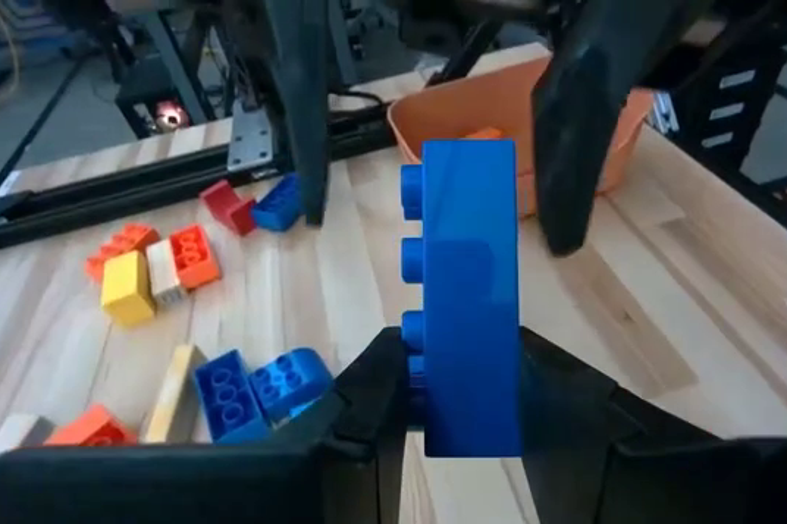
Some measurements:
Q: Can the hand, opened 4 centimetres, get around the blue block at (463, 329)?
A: Yes.
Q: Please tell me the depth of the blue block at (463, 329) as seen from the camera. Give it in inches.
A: 4 inches.
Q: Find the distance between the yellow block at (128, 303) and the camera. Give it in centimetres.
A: 39 centimetres.
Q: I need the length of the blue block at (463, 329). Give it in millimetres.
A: 66 millimetres.
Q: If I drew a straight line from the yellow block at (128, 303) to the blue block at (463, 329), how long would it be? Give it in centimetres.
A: 38 centimetres.
